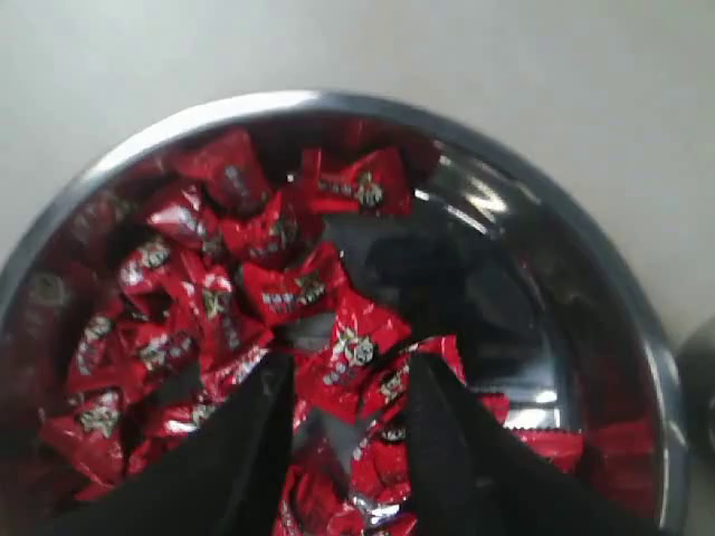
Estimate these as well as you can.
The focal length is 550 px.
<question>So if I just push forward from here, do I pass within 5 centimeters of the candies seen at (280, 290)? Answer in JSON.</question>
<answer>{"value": true}</answer>
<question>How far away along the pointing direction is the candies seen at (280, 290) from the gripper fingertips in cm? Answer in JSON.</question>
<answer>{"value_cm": 7.7}</answer>
